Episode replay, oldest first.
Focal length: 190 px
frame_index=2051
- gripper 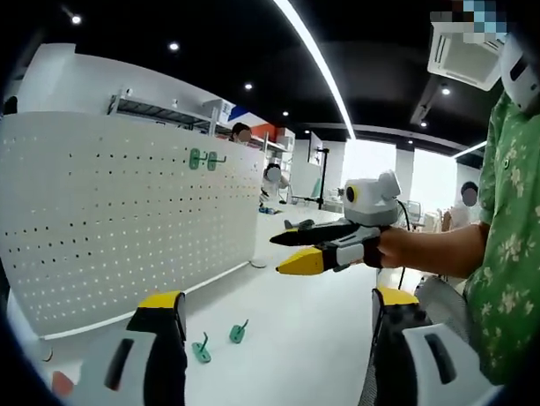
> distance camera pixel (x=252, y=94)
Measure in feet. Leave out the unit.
12.0
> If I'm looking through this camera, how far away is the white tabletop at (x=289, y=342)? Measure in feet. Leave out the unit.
0.9
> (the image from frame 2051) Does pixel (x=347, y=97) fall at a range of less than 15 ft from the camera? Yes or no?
yes
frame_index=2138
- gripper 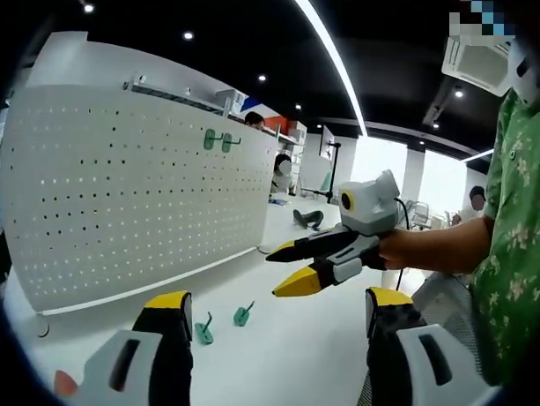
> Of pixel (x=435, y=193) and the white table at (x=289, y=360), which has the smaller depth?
white table at (x=289, y=360)
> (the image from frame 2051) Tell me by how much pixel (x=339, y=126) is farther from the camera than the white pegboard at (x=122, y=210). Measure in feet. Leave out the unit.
14.8
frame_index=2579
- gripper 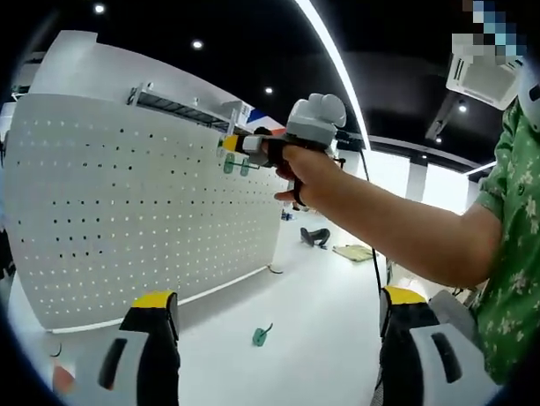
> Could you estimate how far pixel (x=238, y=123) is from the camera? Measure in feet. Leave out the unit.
9.1
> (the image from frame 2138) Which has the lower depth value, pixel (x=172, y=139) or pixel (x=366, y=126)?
pixel (x=172, y=139)
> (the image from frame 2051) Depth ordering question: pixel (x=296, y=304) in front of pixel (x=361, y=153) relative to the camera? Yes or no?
yes
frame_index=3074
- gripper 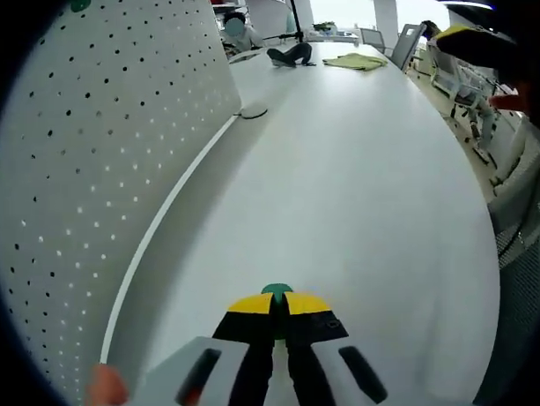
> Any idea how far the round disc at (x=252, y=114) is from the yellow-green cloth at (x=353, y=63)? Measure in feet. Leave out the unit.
1.6
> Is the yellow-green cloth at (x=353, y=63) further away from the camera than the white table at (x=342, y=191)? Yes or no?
yes
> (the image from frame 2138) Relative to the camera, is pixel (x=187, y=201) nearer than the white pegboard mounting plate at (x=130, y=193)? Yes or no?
no
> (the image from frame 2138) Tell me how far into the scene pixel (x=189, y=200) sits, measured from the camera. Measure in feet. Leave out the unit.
1.2
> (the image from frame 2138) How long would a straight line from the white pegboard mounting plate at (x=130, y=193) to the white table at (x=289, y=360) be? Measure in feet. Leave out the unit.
1.2
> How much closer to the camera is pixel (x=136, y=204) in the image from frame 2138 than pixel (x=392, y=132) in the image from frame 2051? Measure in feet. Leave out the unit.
12.6
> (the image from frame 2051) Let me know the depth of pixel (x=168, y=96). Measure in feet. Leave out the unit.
7.4
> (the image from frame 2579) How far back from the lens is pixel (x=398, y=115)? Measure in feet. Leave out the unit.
9.5
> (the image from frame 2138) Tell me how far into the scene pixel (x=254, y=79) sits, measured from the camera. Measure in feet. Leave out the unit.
10.4
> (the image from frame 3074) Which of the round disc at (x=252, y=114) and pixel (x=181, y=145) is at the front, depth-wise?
pixel (x=181, y=145)
